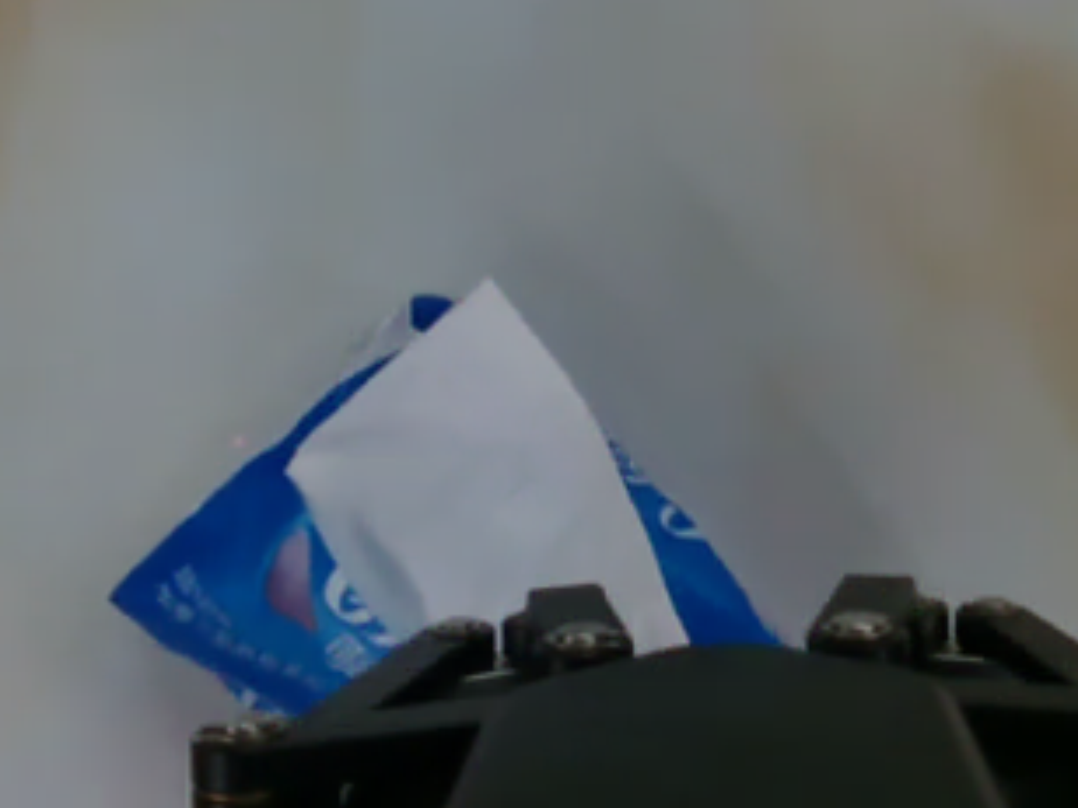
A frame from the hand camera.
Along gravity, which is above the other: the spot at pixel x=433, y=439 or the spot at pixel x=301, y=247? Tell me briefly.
The one that's higher is the spot at pixel x=433, y=439.
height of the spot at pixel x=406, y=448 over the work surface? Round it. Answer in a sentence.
The spot at pixel x=406, y=448 is 2 inches above the work surface.
